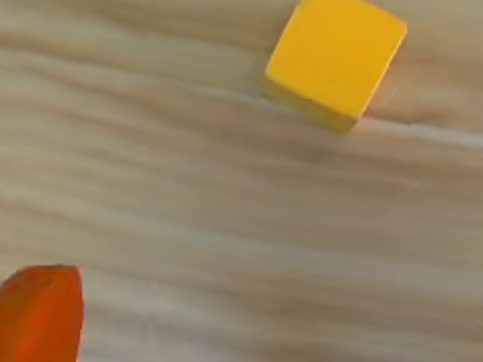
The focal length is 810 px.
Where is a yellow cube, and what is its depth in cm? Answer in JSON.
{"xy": [331, 56], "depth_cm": 28.2}
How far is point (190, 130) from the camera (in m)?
0.324
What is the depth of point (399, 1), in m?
0.323
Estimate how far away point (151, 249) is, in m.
0.324
